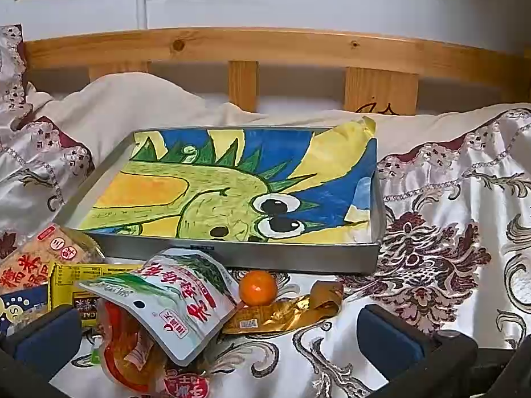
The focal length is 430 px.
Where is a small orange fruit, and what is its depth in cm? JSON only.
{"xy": [257, 287], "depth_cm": 36.3}
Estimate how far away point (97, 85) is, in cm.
66.3
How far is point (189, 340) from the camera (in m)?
0.267
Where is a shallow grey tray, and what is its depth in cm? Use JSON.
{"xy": [272, 256], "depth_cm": 39.6}
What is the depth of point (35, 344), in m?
0.097
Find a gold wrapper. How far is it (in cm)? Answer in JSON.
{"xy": [285, 315], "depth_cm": 32.6}
